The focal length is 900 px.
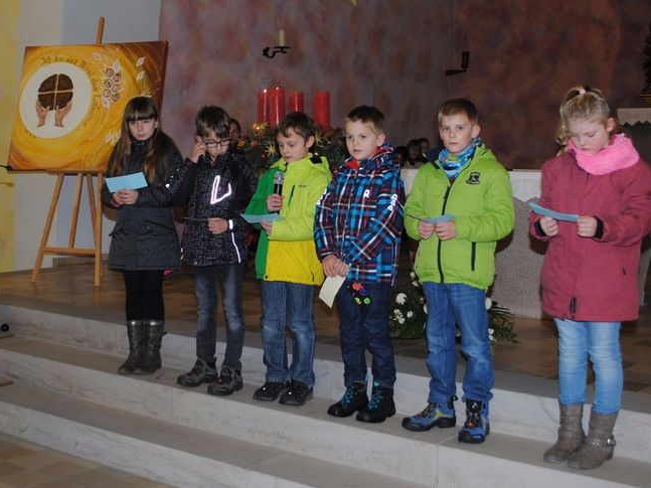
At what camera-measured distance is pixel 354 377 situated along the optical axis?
351cm

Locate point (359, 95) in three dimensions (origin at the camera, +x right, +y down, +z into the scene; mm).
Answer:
(376, -1637, 9905)

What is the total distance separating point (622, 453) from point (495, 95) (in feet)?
27.7

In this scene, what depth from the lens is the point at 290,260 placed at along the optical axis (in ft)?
11.8

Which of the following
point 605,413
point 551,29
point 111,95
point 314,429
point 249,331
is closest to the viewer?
point 605,413

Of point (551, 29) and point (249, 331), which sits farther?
point (551, 29)

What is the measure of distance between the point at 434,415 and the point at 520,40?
831 centimetres

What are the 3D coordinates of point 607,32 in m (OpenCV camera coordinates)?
(3.16, -2.37, 10.09)

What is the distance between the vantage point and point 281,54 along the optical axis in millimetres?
8767

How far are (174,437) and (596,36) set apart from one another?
797 cm

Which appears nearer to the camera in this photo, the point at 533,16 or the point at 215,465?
the point at 215,465

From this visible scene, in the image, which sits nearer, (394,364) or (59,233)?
(394,364)

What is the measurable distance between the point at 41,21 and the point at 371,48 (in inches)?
155

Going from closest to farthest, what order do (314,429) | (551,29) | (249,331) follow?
(314,429)
(249,331)
(551,29)

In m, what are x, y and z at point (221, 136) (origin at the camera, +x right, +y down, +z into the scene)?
(-0.43, -0.45, 3.76)

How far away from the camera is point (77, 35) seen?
285 inches

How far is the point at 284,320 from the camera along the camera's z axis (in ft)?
12.2

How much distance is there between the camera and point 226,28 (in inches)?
321

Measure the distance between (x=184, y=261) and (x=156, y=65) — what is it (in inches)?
109

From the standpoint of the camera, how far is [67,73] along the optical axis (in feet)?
21.3

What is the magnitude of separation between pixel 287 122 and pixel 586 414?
157 cm

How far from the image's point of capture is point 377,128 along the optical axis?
11.0 ft

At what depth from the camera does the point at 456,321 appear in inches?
132
